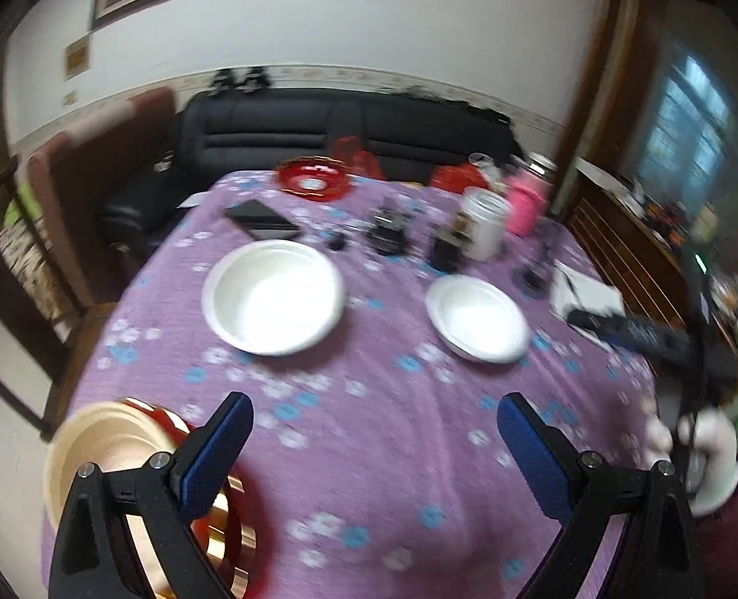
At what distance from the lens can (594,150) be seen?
40.96 inches

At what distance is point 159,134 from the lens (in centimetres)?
113.4

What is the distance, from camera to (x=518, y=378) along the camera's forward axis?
341 mm

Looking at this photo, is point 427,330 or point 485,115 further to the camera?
point 485,115

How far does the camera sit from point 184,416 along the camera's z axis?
24.9 cm

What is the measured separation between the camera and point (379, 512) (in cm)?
22.0

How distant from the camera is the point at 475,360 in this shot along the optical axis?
333 mm

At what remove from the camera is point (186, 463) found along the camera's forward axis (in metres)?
0.065

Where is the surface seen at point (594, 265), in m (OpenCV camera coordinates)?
(0.969, -0.155, 1.038)

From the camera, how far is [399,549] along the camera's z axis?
19.6 centimetres

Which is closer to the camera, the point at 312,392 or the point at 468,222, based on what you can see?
the point at 312,392

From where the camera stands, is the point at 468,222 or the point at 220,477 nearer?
the point at 220,477

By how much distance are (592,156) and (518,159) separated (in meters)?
0.443

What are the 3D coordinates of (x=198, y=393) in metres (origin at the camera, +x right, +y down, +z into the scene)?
(-0.178, 0.097, 0.270)

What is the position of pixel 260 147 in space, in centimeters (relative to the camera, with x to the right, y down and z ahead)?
(-51.7, -72.6, 124.9)

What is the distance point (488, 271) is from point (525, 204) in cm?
19.5

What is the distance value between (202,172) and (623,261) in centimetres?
189.4

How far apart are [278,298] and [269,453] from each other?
18.4 cm

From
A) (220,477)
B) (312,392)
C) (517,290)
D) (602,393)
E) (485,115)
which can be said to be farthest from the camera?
(485,115)

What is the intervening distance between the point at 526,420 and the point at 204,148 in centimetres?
162.1

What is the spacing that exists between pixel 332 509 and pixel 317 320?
0.633 feet

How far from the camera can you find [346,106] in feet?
3.975

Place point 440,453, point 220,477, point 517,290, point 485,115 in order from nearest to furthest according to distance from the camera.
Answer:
point 220,477, point 440,453, point 517,290, point 485,115
